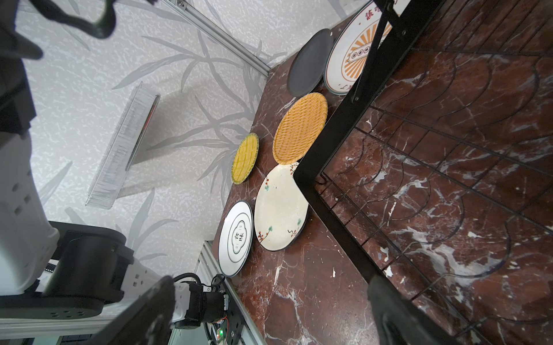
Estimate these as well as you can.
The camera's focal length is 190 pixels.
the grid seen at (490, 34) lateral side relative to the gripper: right
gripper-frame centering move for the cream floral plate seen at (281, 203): 3.3 cm right, then 17.8 cm down
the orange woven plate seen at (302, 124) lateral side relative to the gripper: right
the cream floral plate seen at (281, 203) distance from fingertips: 36.8 cm
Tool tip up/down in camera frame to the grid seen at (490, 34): up
